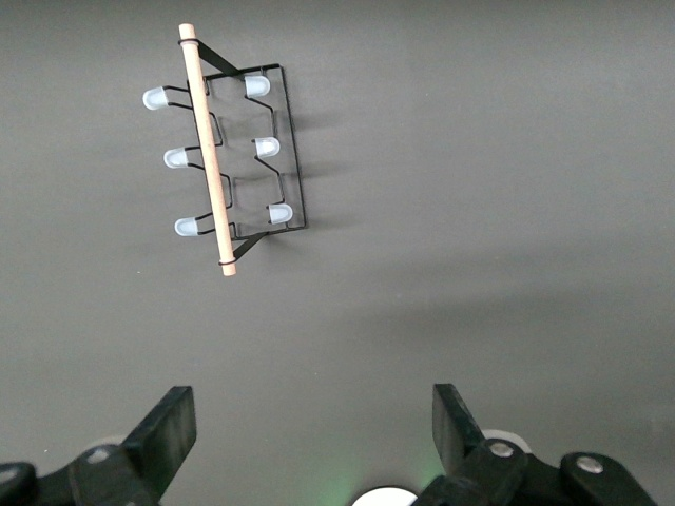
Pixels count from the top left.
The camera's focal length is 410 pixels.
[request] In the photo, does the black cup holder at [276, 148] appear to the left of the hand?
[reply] yes
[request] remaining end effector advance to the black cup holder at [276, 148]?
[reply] 36 cm.
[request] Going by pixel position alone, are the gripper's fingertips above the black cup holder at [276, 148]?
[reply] No.
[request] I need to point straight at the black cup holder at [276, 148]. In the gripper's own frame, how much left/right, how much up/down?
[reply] Left by 7 cm / up by 17 cm.
